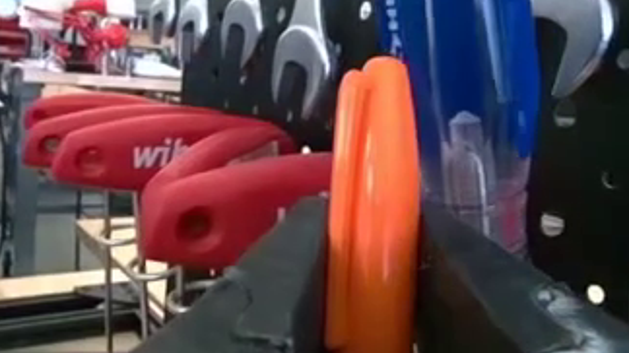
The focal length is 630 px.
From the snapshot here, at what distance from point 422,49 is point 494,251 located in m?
0.04

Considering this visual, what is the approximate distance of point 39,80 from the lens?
8.032ft

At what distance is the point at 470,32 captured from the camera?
10.7cm

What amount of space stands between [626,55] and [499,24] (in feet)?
0.12

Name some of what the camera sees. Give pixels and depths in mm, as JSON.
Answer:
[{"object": "orange-handled screwdriver", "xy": [373, 179], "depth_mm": 92}, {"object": "orange handle", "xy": [373, 256], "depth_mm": 90}]

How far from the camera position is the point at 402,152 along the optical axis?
0.09m

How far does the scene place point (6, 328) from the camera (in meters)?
0.59

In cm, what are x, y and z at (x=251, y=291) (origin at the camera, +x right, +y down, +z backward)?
(-0.7, 1.3, -7.3)

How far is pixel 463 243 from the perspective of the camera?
8.7 centimetres

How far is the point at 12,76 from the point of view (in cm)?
248.4

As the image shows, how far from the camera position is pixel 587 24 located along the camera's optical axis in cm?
12.1

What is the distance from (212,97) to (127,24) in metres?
2.83

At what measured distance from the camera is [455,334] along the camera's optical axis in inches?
3.35

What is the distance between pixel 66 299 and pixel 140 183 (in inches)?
20.28

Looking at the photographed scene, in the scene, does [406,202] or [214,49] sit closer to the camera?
[406,202]

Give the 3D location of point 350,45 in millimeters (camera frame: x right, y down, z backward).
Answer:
(11, -39, -187)

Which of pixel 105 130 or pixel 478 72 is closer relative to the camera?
pixel 478 72

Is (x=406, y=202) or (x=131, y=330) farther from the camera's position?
(x=131, y=330)
